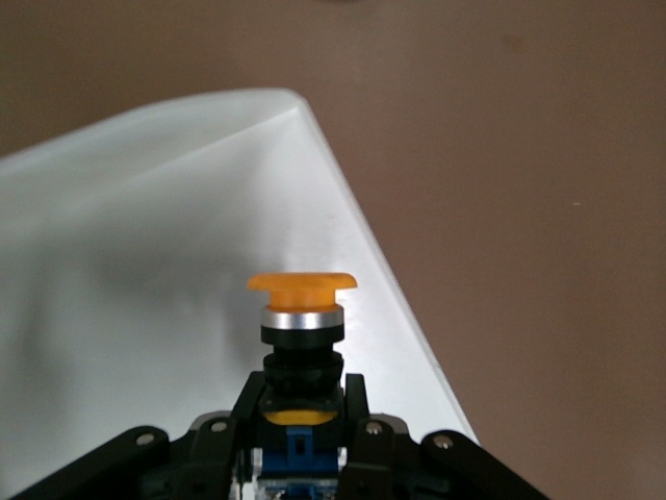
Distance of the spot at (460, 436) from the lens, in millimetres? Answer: 110
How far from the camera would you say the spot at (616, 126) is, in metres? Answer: 0.51
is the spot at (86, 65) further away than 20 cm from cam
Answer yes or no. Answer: yes
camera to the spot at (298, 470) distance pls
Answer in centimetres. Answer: 12
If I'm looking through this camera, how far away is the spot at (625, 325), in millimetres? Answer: 488
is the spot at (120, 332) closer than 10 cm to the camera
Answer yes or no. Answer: no
